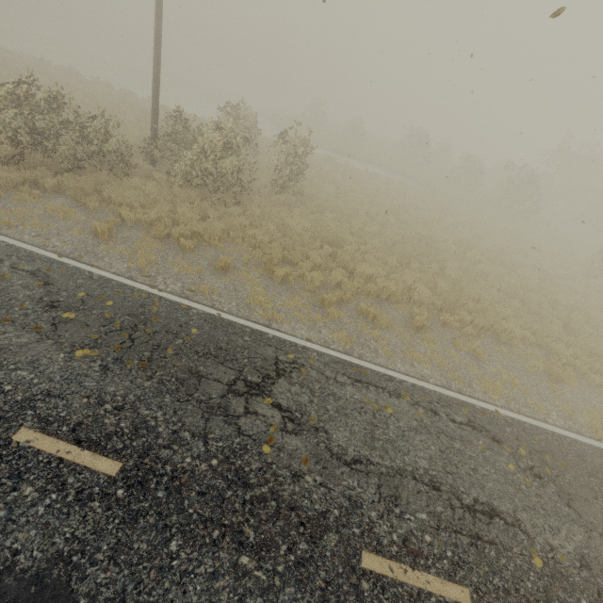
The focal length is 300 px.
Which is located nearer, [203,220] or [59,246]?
[59,246]

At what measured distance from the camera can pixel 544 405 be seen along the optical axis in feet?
25.1

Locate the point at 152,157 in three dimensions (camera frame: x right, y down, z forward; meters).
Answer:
(-6.19, -5.95, 12.49)

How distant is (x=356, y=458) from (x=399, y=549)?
1.27 meters

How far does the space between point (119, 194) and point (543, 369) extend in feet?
45.8

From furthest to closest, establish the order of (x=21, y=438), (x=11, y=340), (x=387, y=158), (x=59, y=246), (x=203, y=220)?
(x=387, y=158) > (x=203, y=220) > (x=59, y=246) > (x=11, y=340) > (x=21, y=438)

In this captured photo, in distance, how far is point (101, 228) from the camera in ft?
27.2

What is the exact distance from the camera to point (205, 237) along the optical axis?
9297mm

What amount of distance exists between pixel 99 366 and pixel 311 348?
13.5ft

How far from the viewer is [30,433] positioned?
4.18 meters

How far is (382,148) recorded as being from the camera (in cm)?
3216

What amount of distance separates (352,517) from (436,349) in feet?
17.4

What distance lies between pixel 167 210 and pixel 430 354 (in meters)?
9.42

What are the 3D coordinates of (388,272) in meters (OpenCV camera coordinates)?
(3.23, -1.07, 11.18)

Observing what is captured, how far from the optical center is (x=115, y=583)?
3307mm

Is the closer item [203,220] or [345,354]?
[345,354]

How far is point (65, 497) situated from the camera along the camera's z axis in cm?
376

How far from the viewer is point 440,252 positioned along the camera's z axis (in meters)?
14.2

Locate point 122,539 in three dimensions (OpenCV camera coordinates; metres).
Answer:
(-2.13, 2.83, 3.59)

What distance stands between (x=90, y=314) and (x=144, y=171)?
8.70m

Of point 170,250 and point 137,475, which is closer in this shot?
point 137,475

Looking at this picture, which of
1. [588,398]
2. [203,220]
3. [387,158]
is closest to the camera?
[588,398]

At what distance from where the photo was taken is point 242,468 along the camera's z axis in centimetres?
451
